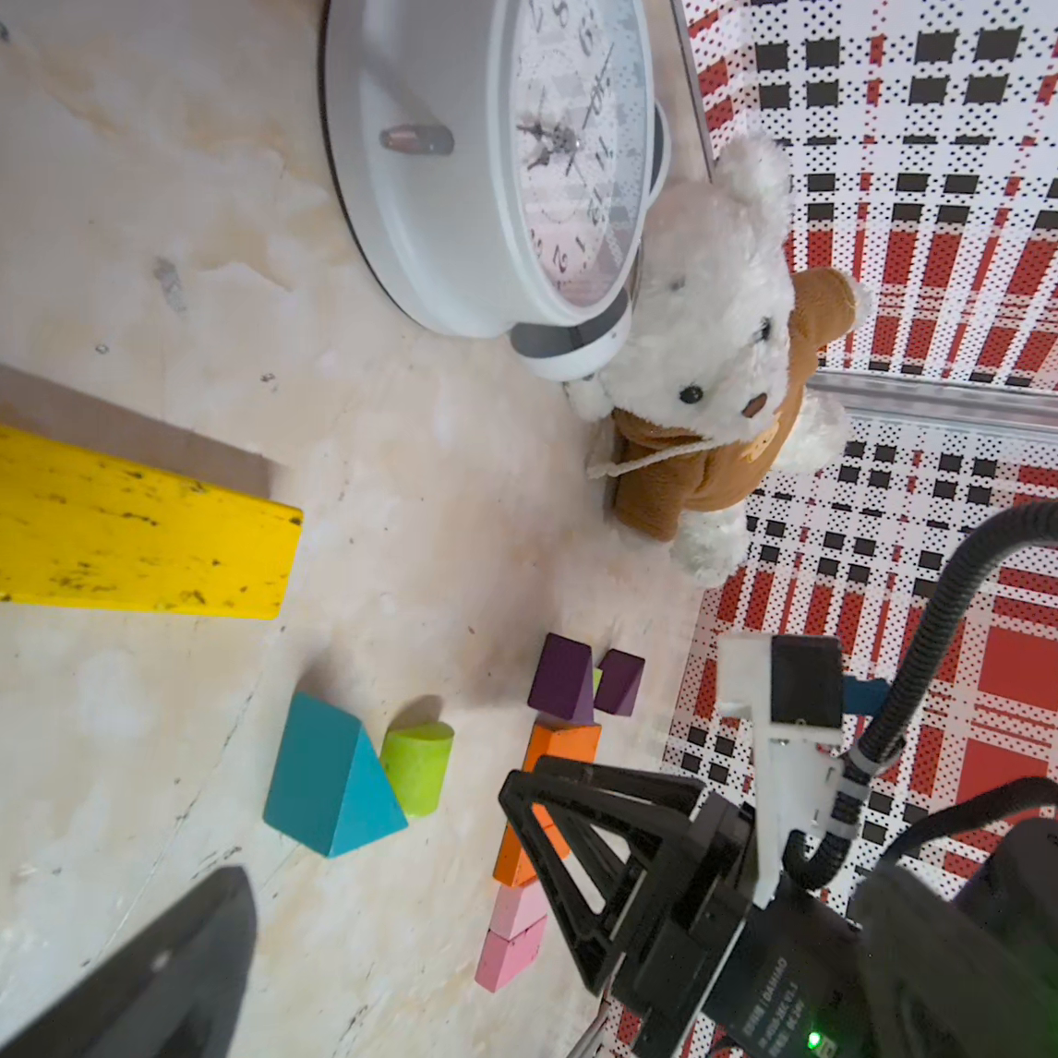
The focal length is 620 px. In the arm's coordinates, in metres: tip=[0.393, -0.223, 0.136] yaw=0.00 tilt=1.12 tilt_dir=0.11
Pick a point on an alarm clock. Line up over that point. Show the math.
Alarm clock: pixel (483, 164)
Where the gripper would land: (88, 696)
Offset right in the picture ≈ 0.090 m
Offset up in the picture ≈ 0.109 m
Picture right, in the arm's axes = (cos(yaw), sin(yaw)) = (cos(0.00), sin(0.00)) = (1.000, 0.000)
Picture up, in the arm's axes = (-sin(yaw), cos(yaw)) = (0.000, 1.000)
Move = offset right · picture right + offset up · picture up = 0.090 · (1.000, 0.000) + 0.109 · (0.000, 1.000) = (0.090, 0.109) m
New position = tip + move = (0.393, -0.223) + (0.090, 0.109) = (0.483, -0.114) m
Length of the move = √(0.090² + 0.109²) = 0.141 m
Lined up before moving (within 0.02 m)? 0.141 ≥ 0.02, so no
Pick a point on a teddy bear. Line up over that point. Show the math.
Teddy bear: pixel (713, 315)
Where the gripper would land: (88, 696)
Offset right in the picture ≈ 0.237 m
Offset up in the picture ≈ 0.071 m
Picture right, in the arm's axes = (cos(yaw), sin(yaw)) = (cos(0.00), sin(0.00)) = (1.000, 0.000)
Picture up, in the arm's axes = (-sin(yaw), cos(yaw)) = (0.000, 1.000)
Move = offset right · picture right + offset up · picture up = 0.237 · (1.000, 0.000) + 0.071 · (0.000, 1.000) = (0.237, 0.071) m
New position = tip + move = (0.393, -0.223) + (0.237, 0.071) = (0.630, -0.152) m
Length of the move = √(0.237² + 0.071²) = 0.247 m
Lined up before moving (within 0.02 m)? 0.247 ≥ 0.02, so no
